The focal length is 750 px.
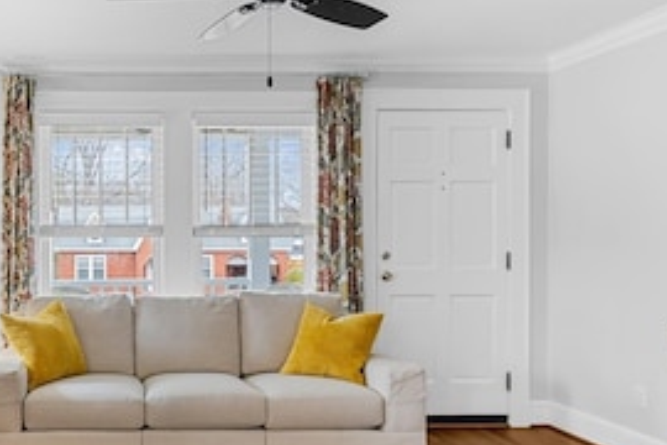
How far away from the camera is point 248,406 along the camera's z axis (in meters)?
3.70

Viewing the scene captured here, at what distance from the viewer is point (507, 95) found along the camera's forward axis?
5430 mm

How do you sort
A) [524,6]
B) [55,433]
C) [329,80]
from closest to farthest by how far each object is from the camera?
1. [55,433]
2. [524,6]
3. [329,80]

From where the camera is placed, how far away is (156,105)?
4.87m

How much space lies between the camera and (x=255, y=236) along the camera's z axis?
5098mm

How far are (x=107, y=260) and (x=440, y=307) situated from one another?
227 cm

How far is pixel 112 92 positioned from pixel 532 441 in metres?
3.47

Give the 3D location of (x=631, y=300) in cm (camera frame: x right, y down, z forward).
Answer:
(164, 46, 476)

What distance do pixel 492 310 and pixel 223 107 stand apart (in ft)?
7.45

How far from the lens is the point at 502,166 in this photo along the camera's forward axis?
5.44 metres

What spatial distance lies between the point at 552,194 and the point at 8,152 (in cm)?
359

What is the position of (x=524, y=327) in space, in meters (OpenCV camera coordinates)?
(1.23, 0.71, 5.41)

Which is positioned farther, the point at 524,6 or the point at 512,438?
the point at 512,438

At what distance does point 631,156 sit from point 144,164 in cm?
291

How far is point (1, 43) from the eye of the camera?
4226mm

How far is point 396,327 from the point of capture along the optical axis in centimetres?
525

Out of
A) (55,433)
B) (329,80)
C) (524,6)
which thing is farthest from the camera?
(329,80)

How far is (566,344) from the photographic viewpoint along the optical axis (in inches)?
208

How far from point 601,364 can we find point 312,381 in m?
1.96

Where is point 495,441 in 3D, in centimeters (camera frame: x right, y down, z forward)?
(97, 138, 499)

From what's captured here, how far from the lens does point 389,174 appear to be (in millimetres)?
5262

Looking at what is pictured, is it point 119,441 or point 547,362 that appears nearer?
point 119,441
